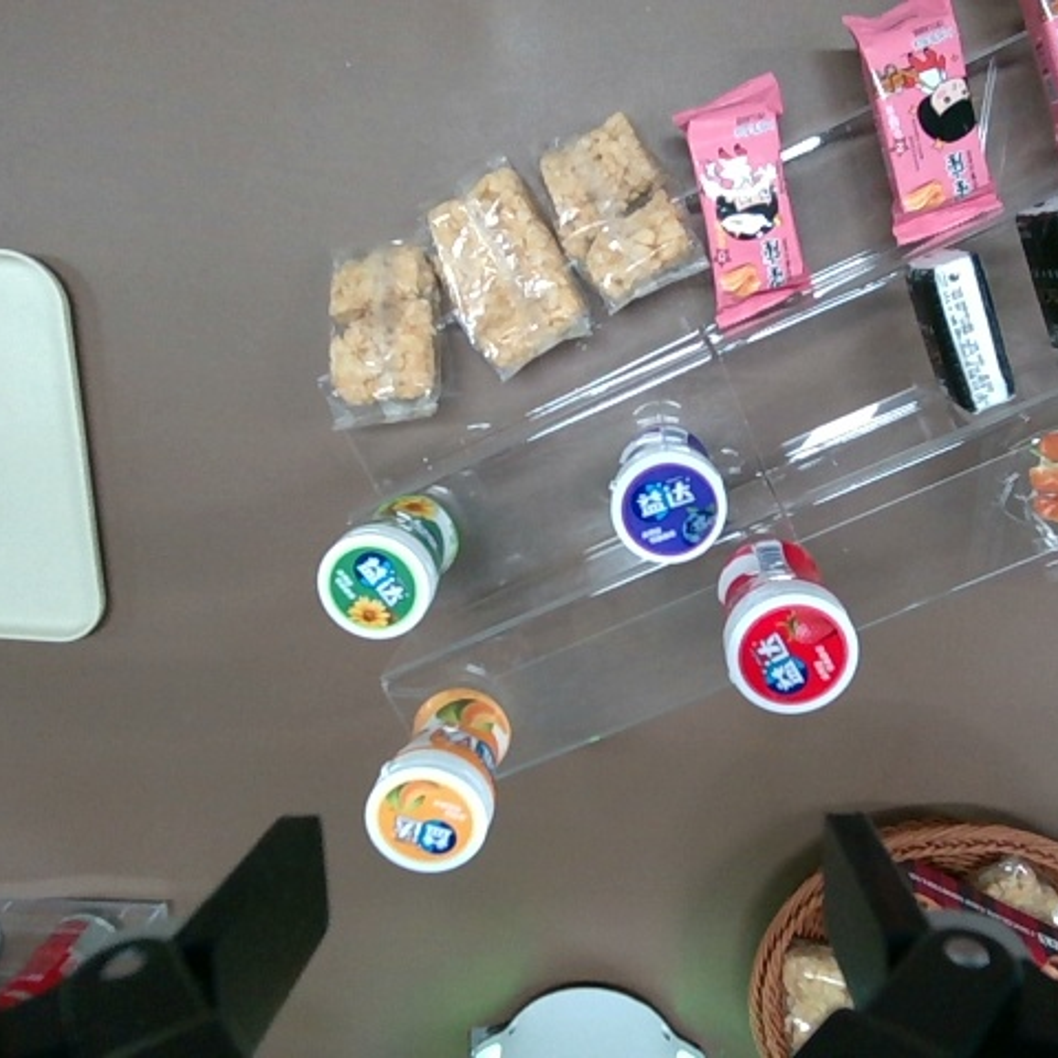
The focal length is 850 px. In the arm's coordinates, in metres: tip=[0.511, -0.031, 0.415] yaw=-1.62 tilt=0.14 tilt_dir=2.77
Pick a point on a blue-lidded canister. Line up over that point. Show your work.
Blue-lidded canister: pixel (668, 494)
Spot straight below the gripper: (640, 503)
Offset right in the picture ≈ 0.013 m
Offset up in the picture ≈ 0.005 m
Picture right, in the arm's axes = (cos(yaw), sin(yaw)) = (cos(-1.62), sin(-1.62)) = (-0.049, -0.999)
Picture up, in the arm's axes = (-sin(yaw), cos(yaw)) = (0.999, -0.049)
Move = offset right × picture right + offset up × picture up = 0.013 × (-0.049, -0.999) + 0.005 × (0.999, -0.049) = (0.004, -0.013) m
New position = tip + move = (0.511, -0.031) + (0.004, -0.013) = (0.515, -0.044) m
Length of the move = √(0.004² + (-0.013)²) = 0.014 m
Lined up to begin with (within 0.02 m)? 0.014 < 0.02, so yes
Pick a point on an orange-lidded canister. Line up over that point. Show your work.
Orange-lidded canister: pixel (435, 799)
Spot straight below the gripper: (640, 503)
Offset right in the picture ≈ -0.090 m
Offset up in the picture ≈ -0.117 m
Picture right, in the arm's axes = (cos(yaw), sin(yaw)) = (cos(-1.62), sin(-1.62)) = (-0.049, -0.999)
Picture up, in the arm's axes = (-sin(yaw), cos(yaw)) = (0.999, -0.049)
Move = offset right × picture right + offset up × picture up = -0.090 × (-0.049, -0.999) + (-0.117) × (0.999, -0.049) = (-0.112, 0.096) m
New position = tip + move = (0.511, -0.031) + (-0.112, 0.096) = (0.399, 0.065) m
Length of the move = √((-0.112)² + 0.096²) = 0.148 m
Lined up to begin with (within 0.02 m)? 0.148 ≥ 0.02, so no
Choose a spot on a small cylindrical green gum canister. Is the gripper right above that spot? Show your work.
Small cylindrical green gum canister: pixel (386, 571)
Spot straight below the gripper: (640, 503)
Offset right in the picture ≈ -0.124 m
Offset up in the picture ≈ -0.031 m
Picture right, in the arm's axes = (cos(yaw), sin(yaw)) = (cos(-1.62), sin(-1.62)) = (-0.049, -0.999)
Picture up, in the arm's axes = (-sin(yaw), cos(yaw)) = (0.999, -0.049)
Move = offset right × picture right + offset up × picture up = -0.124 × (-0.049, -0.999) + (-0.031) × (0.999, -0.049) = (-0.025, 0.125) m
New position = tip + move = (0.511, -0.031) + (-0.025, 0.125) = (0.486, 0.094) m
Length of the move = √((-0.025)² + 0.125²) = 0.127 m
Lined up (within 0.02 m)? 0.127 ≥ 0.02, so no
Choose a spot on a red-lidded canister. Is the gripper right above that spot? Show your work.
Red-lidded canister: pixel (787, 640)
Spot straight below the gripper: (640, 503)
Offset right in the picture ≈ 0.062 m
Offset up in the picture ≈ -0.043 m
Picture right, in the arm's axes = (cos(yaw), sin(yaw)) = (cos(-1.62), sin(-1.62)) = (-0.049, -0.999)
Picture up, in the arm's axes = (-sin(yaw), cos(yaw)) = (0.999, -0.049)
Move = offset right × picture right + offset up × picture up = 0.062 × (-0.049, -0.999) + (-0.043) × (0.999, -0.049) = (-0.046, -0.060) m
New position = tip + move = (0.511, -0.031) + (-0.046, -0.060) = (0.465, -0.091) m
Length of the move = √((-0.046)² + (-0.060)²) = 0.076 m
Lined up (within 0.02 m)? 0.076 ≥ 0.02, so no
